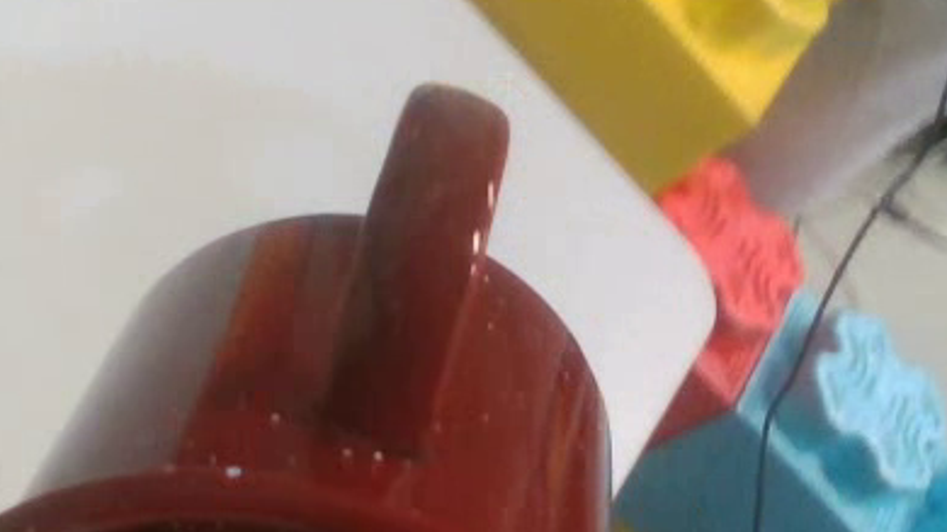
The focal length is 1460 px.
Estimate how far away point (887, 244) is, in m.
1.782
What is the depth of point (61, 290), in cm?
41.4
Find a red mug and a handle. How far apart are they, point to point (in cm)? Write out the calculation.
Red mug: at (319, 504), depth ≈ 13.6 cm
Handle: at (438, 188), depth ≈ 14.9 cm
Gap in the image plane ≈ 3.4 cm
Depth gap = 14.9 − 13.6 = 1.3 cm
Total distance = √(gap in the image plane² + depth gap²) = √(3.4² + 1.3²) = 3.6 cm
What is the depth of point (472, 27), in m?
0.563
